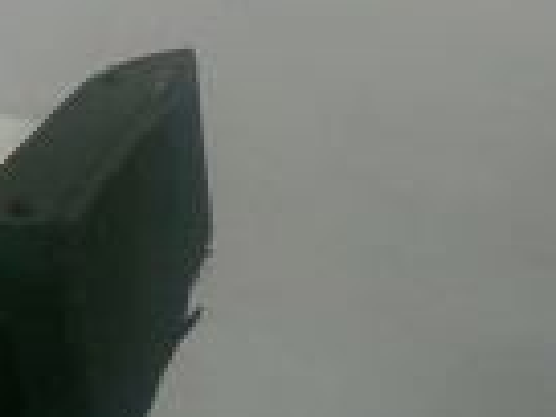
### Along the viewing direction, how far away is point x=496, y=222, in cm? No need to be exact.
Somewhere near 16 cm.

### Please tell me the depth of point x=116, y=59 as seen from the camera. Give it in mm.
The camera is 182 mm from point x=116, y=59.

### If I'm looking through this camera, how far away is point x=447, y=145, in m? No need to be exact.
Point x=447, y=145 sits about 0.16 m away.

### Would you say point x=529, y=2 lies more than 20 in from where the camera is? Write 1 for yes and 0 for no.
0

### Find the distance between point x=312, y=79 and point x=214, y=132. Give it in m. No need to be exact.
0.02 m

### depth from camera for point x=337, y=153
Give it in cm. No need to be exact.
It's about 17 cm away.

